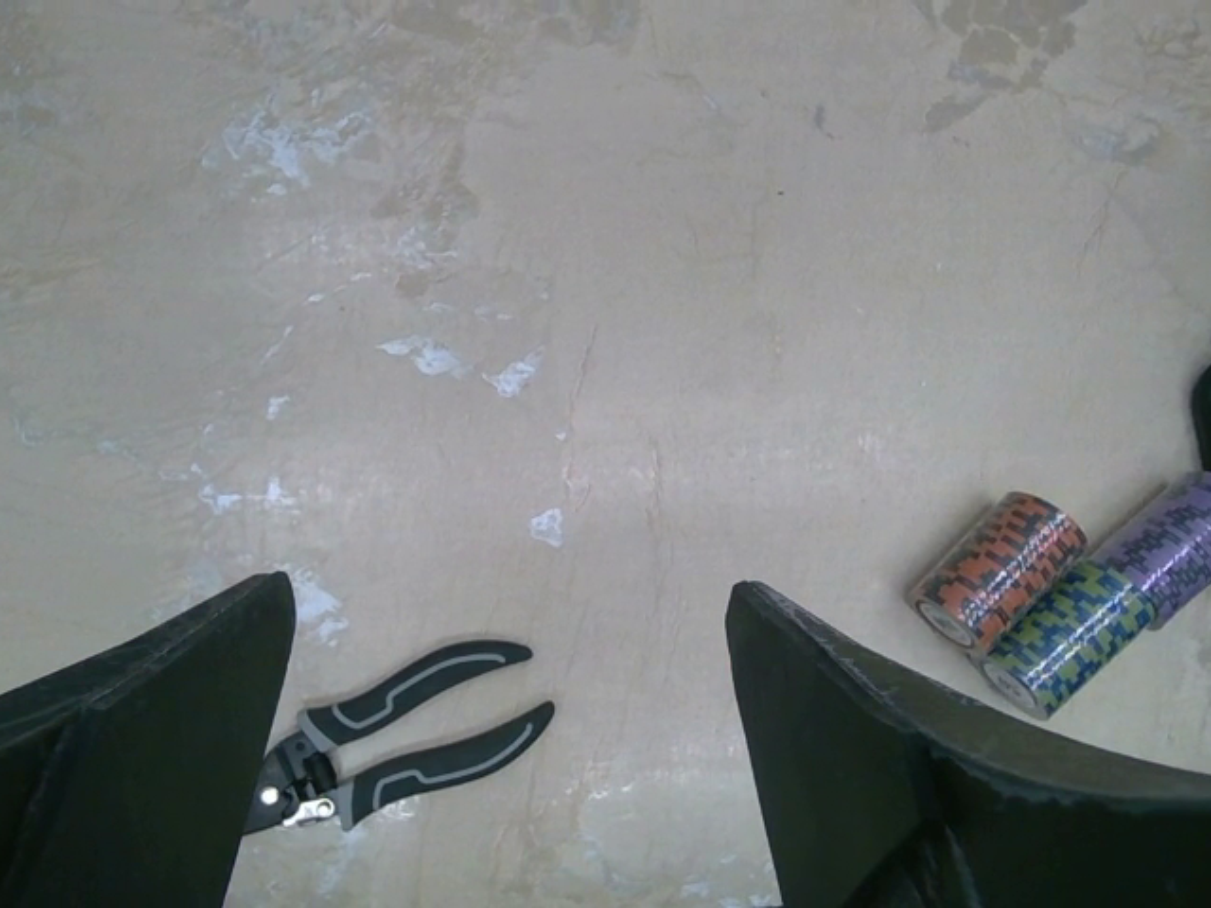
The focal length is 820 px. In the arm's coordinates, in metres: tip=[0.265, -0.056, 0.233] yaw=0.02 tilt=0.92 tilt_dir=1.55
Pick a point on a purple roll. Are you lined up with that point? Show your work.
Purple roll: pixel (1189, 538)
Spot straight below the gripper: (503, 549)
Offset right in the picture ≈ 0.300 m
Offset up in the picture ≈ 0.008 m
Picture right, in the arm's axes = (cos(yaw), sin(yaw)) = (cos(0.02), sin(0.02)) = (1.000, 0.020)
Picture up, in the arm's axes = (-sin(yaw), cos(yaw)) = (-0.020, 1.000)
Move = offset right * picture right + offset up * picture up = 0.300 * (1.000, 0.020) + 0.008 * (-0.020, 1.000) = (0.300, 0.014) m
Target = tip + move = (0.265, -0.056) + (0.300, 0.014) = (0.565, -0.042) m
Distance to move = sqrt(0.300^2 + 0.014^2) = 0.300 m
Lined up (within 0.02 m)? 0.300 >= 0.02, so no
